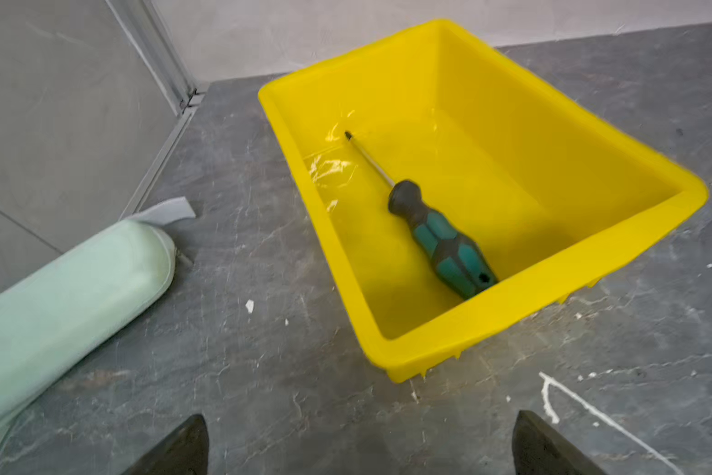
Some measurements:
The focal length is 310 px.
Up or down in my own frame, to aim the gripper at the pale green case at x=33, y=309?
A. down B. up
A
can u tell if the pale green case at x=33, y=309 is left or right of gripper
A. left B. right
A
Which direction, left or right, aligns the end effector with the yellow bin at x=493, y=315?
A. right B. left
A
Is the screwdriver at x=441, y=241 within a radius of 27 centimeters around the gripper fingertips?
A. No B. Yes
B
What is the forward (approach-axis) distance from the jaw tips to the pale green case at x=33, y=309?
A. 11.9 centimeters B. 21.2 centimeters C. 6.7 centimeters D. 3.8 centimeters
A
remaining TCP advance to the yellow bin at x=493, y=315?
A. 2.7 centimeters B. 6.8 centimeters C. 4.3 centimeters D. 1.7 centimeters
C
